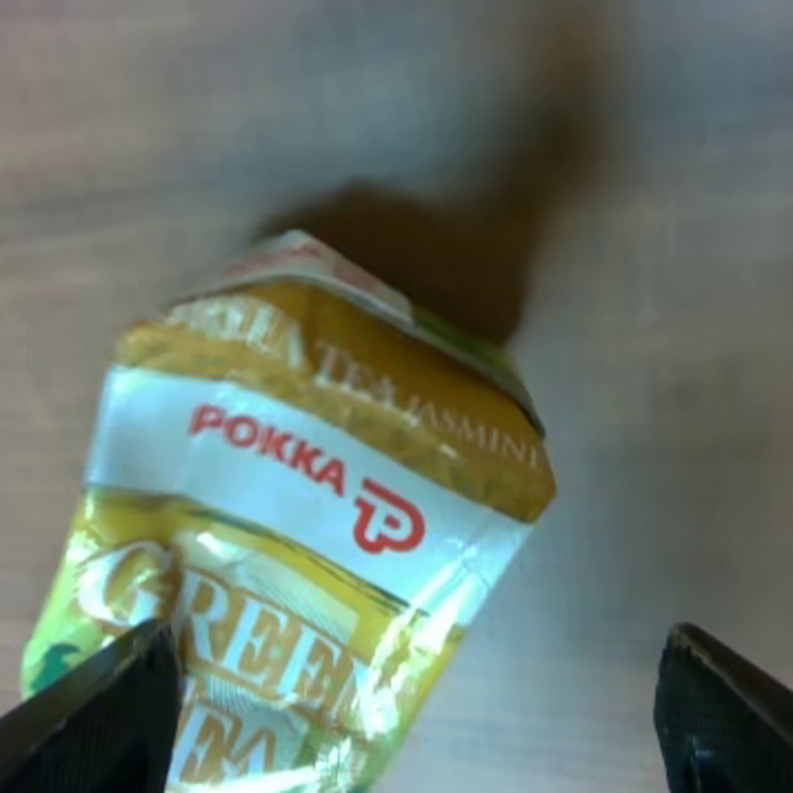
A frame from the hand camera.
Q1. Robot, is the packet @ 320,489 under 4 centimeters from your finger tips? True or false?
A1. True.

